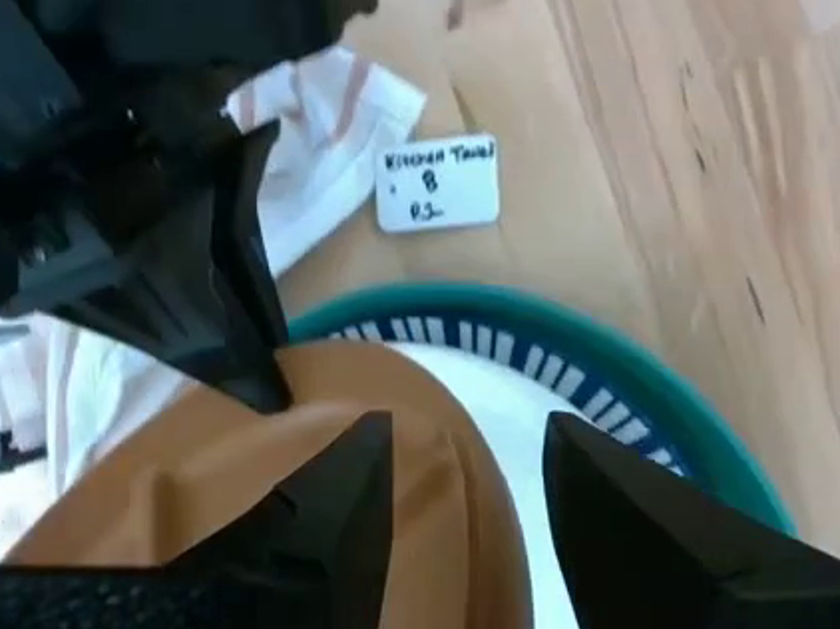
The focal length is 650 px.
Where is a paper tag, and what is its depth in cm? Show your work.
Position in the image: (434, 174)
Endpoints: (376, 189), (495, 177)
Apparent size = sqrt((495 - 376)^2 + (189 - 177)^2) = 120 px
Physical size ≈ 4.9 cm
Depth = focal length * physical size / apparent size = 650 * 4.9 / 120 = 26.5 cm
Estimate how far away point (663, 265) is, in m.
0.233
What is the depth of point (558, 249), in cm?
24.7
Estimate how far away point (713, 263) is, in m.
0.227
